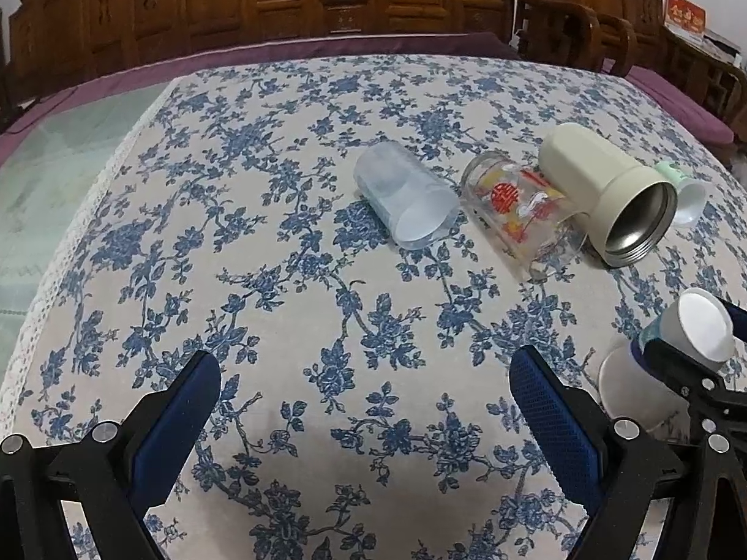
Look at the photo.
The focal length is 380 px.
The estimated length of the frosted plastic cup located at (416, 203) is 10 cm.
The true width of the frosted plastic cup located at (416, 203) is 6 cm.
